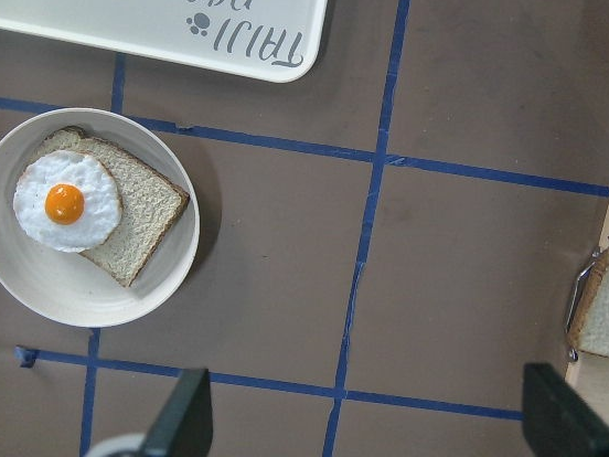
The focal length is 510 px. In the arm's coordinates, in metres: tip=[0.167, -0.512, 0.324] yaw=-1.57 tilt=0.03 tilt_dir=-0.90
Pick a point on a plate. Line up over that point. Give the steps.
Plate: at (60, 285)
Going straight down, the gripper lands at: (330, 222)
Error right in the picture ≈ -0.257 m
Error up in the picture ≈ -0.054 m
Picture right, in the arm's axes = (cos(yaw), sin(yaw)) = (cos(-1.57), sin(-1.57)) = (0.001, -1.000)
Picture up, in the arm's axes = (-sin(yaw), cos(yaw)) = (1.000, 0.001)
Move = error right · picture right + error up · picture up = -0.257 · (0.001, -1.000) + (-0.054) · (1.000, 0.001) = (-0.054, 0.257) m
Target = tip + move = (0.167, -0.512) + (-0.054, 0.257) = (0.113, -0.255) m
Length of the move = √((-0.054)² + 0.257²) = 0.263 m
Lined up to begin with (within 0.02 m)? 0.263 ≥ 0.02, so no
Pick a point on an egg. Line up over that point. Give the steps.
Egg: at (66, 203)
Going straight down, the gripper lands at: (330, 222)
Error right in the picture ≈ -0.230 m
Error up in the picture ≈ 0.027 m
Picture right, in the arm's axes = (cos(yaw), sin(yaw)) = (cos(-1.57), sin(-1.57)) = (0.001, -1.000)
Picture up, in the arm's axes = (-sin(yaw), cos(yaw)) = (1.000, 0.001)
Move = error right · picture right + error up · picture up = -0.230 · (0.001, -1.000) + 0.027 · (1.000, 0.001) = (0.027, 0.230) m
Target = tip + move = (0.167, -0.512) + (0.027, 0.230) = (0.194, -0.282) m
Length of the move = √(0.027² + 0.230²) = 0.232 m
Lined up to begin with (within 0.02 m)? 0.232 ≥ 0.02, so no
